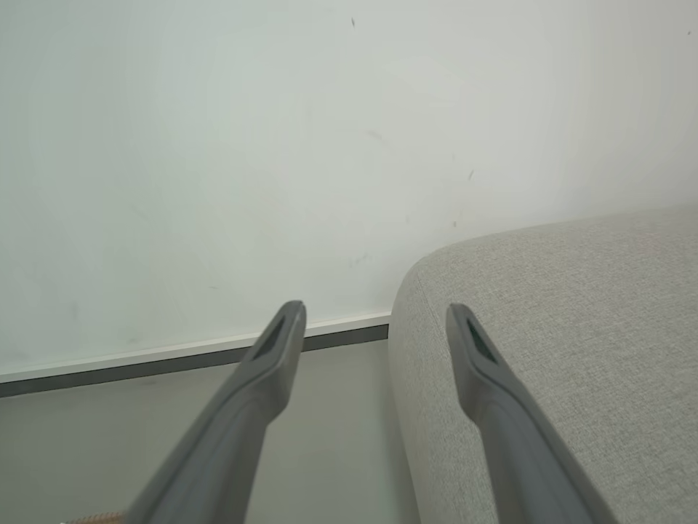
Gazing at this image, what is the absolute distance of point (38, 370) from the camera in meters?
0.781

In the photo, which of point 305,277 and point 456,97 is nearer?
point 456,97

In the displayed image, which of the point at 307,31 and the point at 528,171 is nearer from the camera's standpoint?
the point at 307,31

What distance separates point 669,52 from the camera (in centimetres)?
53.6

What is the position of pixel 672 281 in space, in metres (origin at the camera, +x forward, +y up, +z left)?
(0.259, -0.014, -0.263)

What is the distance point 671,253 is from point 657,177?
1.609ft

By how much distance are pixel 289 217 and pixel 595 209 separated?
1.952 feet

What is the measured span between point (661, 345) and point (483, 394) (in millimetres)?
230

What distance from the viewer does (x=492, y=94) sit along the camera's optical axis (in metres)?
0.573

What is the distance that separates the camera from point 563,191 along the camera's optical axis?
651mm

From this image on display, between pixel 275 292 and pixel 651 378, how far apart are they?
2.077 feet

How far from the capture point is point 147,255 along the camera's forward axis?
0.682 meters

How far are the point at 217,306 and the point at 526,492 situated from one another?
750mm

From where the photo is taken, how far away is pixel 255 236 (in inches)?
26.46

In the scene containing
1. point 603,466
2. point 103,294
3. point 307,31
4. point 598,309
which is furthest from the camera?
point 103,294

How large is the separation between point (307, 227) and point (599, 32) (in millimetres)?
570

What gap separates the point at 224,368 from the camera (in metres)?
0.789

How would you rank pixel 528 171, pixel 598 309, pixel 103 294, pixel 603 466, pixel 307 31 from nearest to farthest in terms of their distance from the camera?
pixel 603 466 → pixel 598 309 → pixel 307 31 → pixel 528 171 → pixel 103 294

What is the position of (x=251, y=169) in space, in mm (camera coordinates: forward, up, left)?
(619, 153, 161)

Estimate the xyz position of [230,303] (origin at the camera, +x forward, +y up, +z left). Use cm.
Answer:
(73.8, -8.6, 24.0)

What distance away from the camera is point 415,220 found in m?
0.669

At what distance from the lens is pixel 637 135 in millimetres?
602
